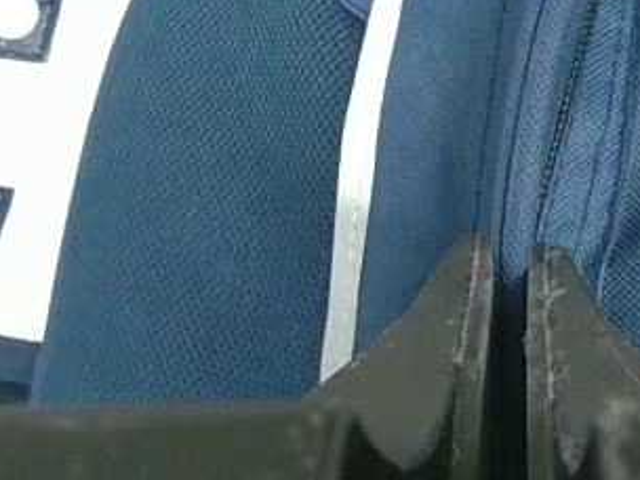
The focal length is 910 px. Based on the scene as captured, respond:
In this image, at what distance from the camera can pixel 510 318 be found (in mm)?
127

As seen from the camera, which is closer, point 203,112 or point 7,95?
point 203,112

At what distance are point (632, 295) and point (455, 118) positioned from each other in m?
0.04

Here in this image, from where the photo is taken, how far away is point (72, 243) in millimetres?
181

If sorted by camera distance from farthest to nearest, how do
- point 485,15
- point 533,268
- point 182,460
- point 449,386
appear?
1. point 485,15
2. point 533,268
3. point 449,386
4. point 182,460

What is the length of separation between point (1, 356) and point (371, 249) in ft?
0.43

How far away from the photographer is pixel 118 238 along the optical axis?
178 mm

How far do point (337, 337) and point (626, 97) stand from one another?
2.52 inches

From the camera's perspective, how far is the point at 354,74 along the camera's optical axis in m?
0.17

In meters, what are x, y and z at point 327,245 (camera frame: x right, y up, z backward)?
(0.002, -0.001, -0.163)

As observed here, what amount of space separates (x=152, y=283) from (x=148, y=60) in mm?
43

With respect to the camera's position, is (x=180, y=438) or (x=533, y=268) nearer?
(x=180, y=438)

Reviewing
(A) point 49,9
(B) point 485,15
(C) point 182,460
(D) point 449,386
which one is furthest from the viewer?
(A) point 49,9

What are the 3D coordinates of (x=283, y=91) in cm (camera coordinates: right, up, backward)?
(-0.6, 2.7, -17.1)

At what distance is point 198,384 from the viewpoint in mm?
170

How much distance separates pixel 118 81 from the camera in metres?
0.18

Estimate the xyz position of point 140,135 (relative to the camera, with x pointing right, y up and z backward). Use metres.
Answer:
(-0.032, 0.020, -0.179)

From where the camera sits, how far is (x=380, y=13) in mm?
167

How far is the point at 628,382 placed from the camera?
0.09 metres

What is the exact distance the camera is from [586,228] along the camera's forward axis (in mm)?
142

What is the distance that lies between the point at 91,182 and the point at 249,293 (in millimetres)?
39
